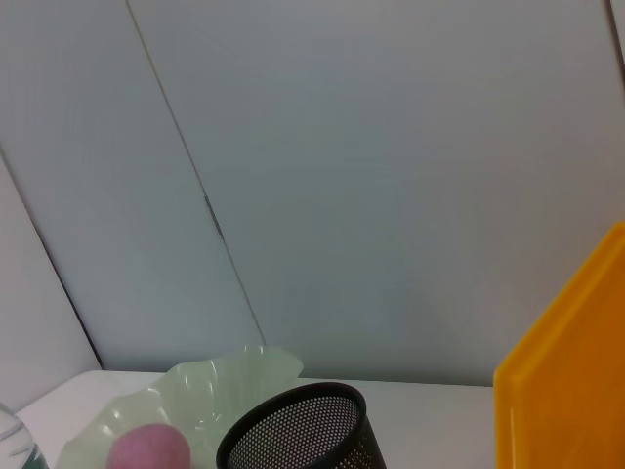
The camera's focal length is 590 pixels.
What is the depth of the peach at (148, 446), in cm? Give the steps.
True size: about 5.9 cm
Edges: (111, 446), (187, 446)
Size in pixels = 187 - 111 = 76 px
Depth = focal length * true size / size in pixels = 590 * 5.9 / 76 = 45.8 cm
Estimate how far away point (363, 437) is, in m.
0.29
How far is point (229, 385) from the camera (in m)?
0.58
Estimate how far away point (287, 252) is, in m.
0.58
